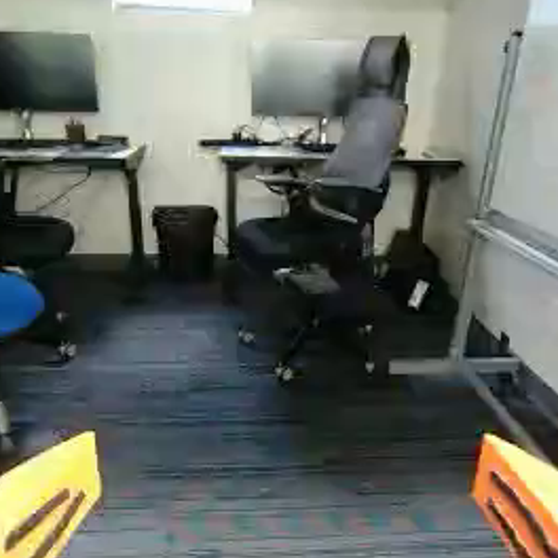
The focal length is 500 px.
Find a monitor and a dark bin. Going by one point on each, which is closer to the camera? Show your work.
Monitor: at (41, 72), depth ≈ 255.4 cm
Dark bin: at (182, 227), depth ≈ 286.0 cm
Depths: 255.4 < 286.0
Answer: monitor
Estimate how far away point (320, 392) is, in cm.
195.6
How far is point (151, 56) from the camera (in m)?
2.703
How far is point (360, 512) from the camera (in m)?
1.419
